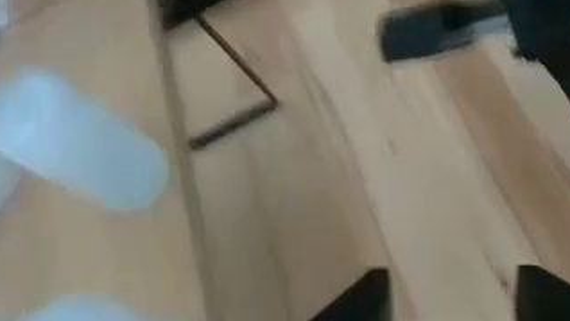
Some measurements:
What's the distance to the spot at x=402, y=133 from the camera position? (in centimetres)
38.4
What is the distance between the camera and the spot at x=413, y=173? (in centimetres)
36.7
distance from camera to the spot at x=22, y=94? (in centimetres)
23.5
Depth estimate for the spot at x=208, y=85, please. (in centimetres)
49.0
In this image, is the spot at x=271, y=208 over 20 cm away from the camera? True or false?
true
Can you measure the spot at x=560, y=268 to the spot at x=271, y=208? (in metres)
0.195
